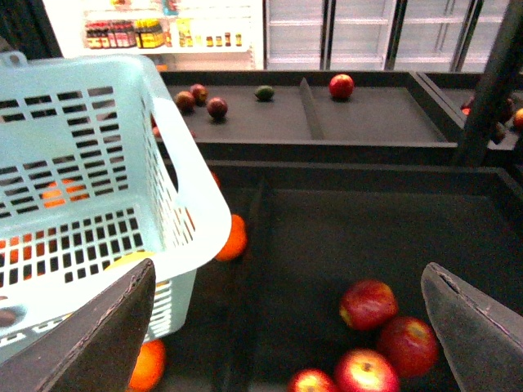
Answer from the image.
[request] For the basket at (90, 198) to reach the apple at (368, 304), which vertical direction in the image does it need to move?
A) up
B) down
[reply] B)
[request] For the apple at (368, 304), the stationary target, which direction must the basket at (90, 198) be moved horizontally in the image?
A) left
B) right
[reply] B)
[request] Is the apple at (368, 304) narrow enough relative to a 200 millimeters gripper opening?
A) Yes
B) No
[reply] A)
